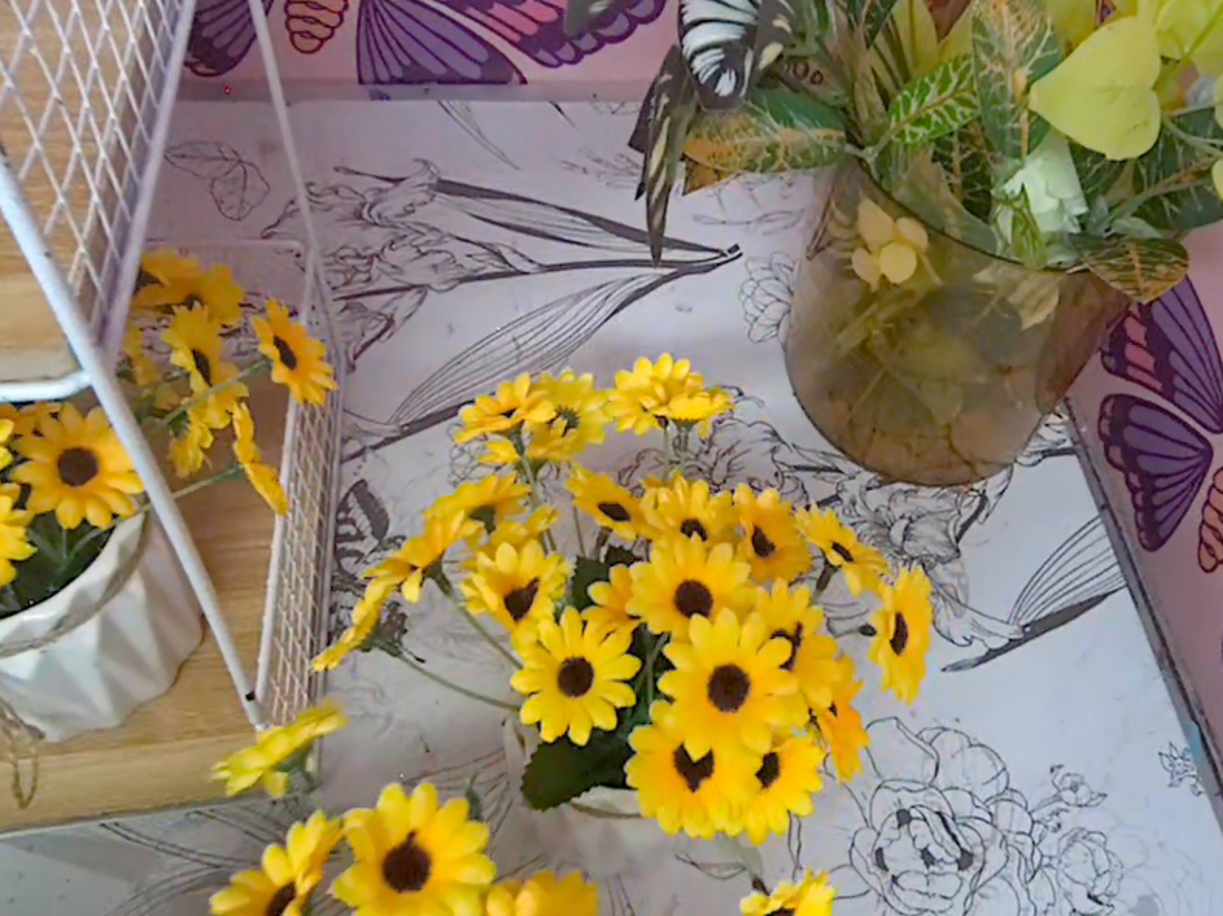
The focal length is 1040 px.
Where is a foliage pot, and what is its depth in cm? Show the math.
Pixel: (943, 344)
Edges: (794, 285), (1054, 406)
Apparent span = √((1054 − 794)² + (406 − 285)²) = 287 px
True span ≈ 13.5 cm
Distance from the camera = focal length × true span ÷ apparent span = 1040 × 13.5 ÷ 287 = 48.9 cm
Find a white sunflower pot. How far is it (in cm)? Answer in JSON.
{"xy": [76, 659], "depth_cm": 35.7}
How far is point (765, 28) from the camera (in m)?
0.354
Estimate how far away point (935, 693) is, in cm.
46.7
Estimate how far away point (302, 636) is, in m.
0.415
